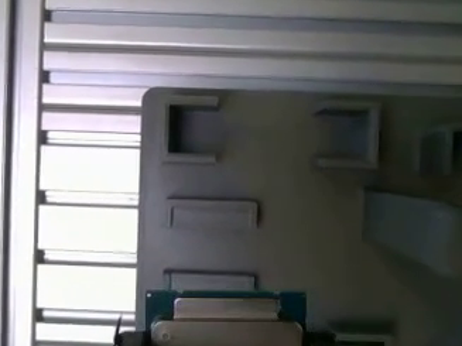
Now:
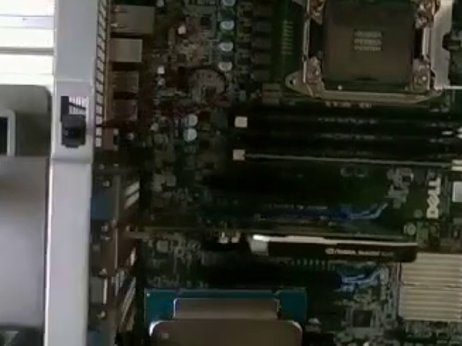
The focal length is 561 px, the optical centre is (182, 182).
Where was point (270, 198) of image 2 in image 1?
out of view
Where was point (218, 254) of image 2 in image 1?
out of view
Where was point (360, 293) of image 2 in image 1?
out of view
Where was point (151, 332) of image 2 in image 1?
on the gripper
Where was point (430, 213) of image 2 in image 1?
out of view
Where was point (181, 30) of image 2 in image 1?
out of view
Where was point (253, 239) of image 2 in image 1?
out of view
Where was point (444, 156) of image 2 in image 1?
out of view
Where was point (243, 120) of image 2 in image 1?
out of view
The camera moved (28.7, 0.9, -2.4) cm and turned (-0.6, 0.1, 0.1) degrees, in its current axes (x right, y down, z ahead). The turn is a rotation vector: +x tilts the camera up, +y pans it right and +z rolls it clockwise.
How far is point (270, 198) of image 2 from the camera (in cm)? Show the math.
Match in image 1: out of view, so can't triangulate
Estimated depth ≈ 36.6 cm
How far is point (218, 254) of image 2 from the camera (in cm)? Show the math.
Match in image 1: out of view, so can't triangulate
Estimated depth ≈ 36.9 cm
